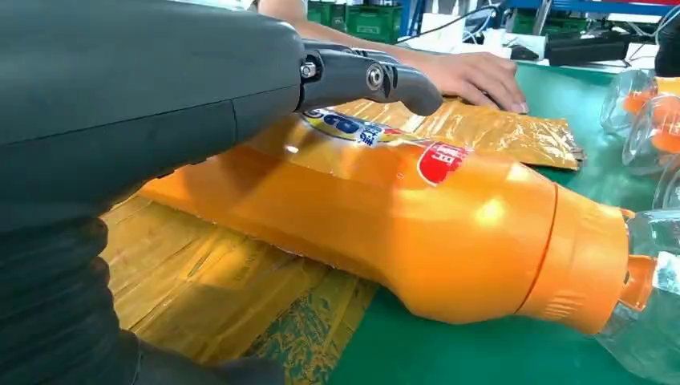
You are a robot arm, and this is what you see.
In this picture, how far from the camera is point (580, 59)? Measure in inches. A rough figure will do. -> 26in
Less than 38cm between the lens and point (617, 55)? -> nope
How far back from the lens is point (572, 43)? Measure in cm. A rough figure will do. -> 65cm
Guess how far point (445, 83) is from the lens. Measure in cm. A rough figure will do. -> 40cm
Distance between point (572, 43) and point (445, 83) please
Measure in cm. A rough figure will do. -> 44cm
